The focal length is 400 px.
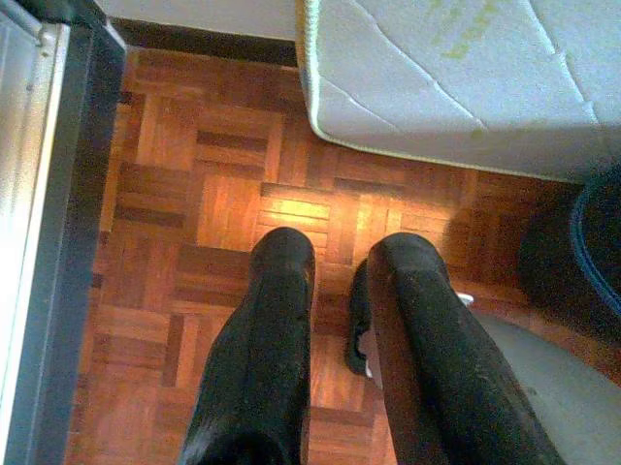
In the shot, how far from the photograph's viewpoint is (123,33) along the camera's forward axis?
0.658m

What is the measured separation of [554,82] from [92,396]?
2.628 feet

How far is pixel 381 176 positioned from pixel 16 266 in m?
0.587

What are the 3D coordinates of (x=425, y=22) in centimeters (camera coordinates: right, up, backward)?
(8.7, 16.2, -29.6)

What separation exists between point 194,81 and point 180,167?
152 mm

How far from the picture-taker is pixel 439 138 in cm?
55.4

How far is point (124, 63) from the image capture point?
68.6 cm

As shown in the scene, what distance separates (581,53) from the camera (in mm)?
310

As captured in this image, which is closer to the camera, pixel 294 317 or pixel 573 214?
pixel 294 317

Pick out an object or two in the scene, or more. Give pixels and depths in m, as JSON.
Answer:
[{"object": "parquet floor", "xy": [193, 193], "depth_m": 0.679}]

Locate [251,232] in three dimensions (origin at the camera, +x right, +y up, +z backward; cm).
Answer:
(-10.2, 0.2, -67.4)

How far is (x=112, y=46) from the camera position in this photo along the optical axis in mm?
649

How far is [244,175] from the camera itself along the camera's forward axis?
0.676 meters

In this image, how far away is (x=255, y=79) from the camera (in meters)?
0.677

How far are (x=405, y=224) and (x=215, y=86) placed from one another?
1.329 ft

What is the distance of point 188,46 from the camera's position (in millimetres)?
666

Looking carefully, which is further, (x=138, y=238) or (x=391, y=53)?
(x=138, y=238)

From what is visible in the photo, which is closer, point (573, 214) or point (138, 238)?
point (573, 214)
